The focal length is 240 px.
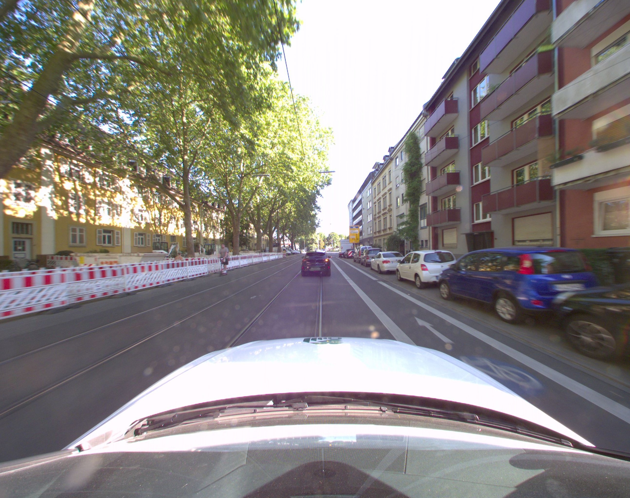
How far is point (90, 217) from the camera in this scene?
2270cm

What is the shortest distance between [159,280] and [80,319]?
5503mm

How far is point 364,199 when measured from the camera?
5681 cm

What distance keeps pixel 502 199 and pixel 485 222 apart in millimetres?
3808

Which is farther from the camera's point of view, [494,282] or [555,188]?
[555,188]

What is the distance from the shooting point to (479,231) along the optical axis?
15420 millimetres

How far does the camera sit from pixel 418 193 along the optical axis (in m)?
24.6

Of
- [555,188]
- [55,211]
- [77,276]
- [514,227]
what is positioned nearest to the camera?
[77,276]

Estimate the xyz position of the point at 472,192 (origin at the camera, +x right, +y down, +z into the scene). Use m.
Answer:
(11.19, -3.95, 17.25)

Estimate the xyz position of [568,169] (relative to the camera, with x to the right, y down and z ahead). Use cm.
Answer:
(920, -283, 869)

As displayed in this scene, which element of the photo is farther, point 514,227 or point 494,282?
point 514,227

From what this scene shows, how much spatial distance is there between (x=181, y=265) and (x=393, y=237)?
22.8 metres

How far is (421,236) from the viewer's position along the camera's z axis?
24.7 m

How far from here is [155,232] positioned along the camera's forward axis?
3152cm

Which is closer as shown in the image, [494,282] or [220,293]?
[494,282]

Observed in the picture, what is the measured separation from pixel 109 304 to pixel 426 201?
24294 mm

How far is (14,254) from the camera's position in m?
17.0

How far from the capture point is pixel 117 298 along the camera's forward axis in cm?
806

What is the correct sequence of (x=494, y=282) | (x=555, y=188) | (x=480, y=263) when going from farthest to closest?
(x=555, y=188) → (x=480, y=263) → (x=494, y=282)

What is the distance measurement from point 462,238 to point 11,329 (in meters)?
22.1

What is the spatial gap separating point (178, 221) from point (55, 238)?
1704 centimetres

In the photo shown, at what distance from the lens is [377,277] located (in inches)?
510

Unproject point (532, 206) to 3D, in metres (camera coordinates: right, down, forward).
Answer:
(10.54, -2.02, 11.67)
